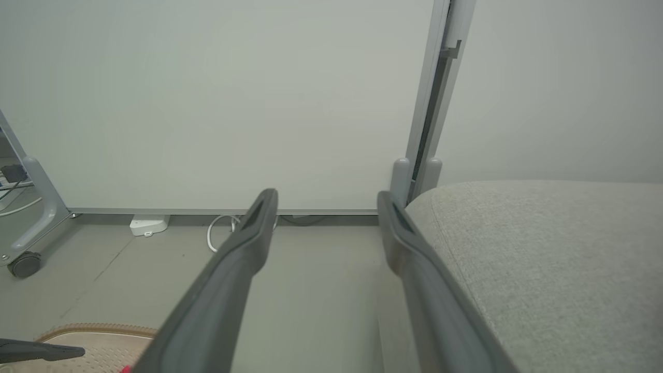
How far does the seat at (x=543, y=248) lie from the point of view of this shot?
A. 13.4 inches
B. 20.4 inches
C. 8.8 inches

C.

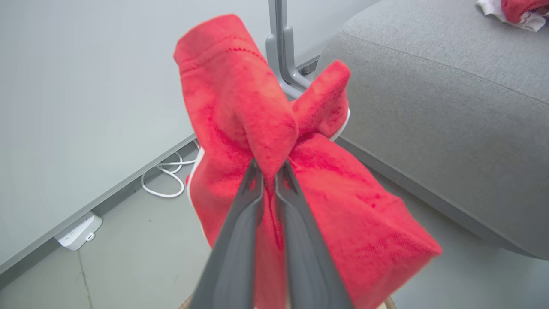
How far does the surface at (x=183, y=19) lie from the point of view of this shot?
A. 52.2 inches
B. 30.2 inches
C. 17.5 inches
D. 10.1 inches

C.

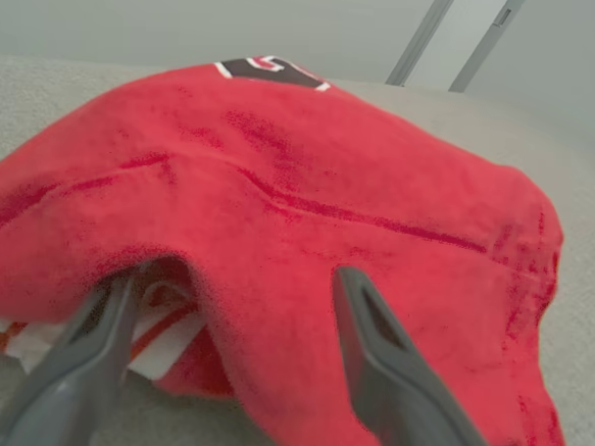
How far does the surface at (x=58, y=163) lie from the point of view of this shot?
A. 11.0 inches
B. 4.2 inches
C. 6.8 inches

B.

